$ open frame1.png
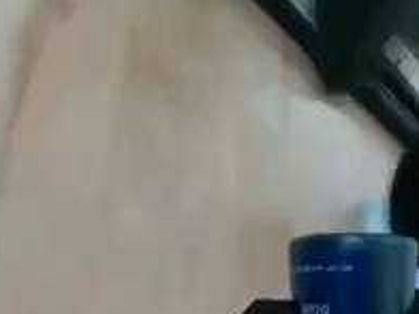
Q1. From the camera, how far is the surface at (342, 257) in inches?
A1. 3.6 inches.

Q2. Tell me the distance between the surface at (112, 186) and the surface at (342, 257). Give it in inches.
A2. 9.9 inches.

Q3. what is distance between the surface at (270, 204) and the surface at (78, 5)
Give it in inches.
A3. 6.4 inches.

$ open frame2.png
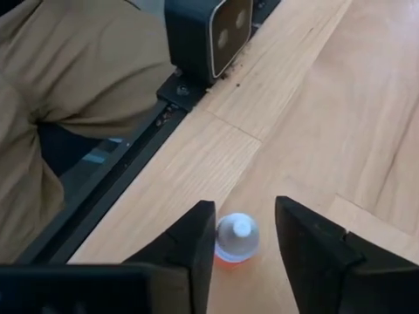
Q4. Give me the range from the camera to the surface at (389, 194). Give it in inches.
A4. 5.7 inches.

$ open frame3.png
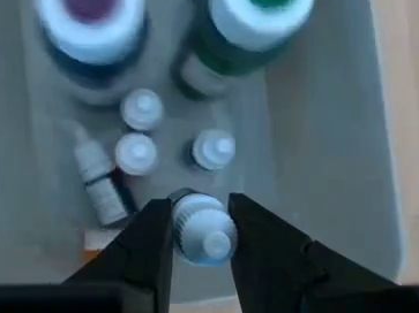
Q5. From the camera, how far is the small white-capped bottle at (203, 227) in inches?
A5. 3.6 inches.

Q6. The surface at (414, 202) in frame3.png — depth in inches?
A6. 8.8 inches.

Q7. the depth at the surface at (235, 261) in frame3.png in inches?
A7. 3.7 inches.

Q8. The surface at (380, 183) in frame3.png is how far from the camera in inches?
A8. 5.2 inches.

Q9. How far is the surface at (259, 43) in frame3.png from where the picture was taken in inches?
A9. 4.3 inches.

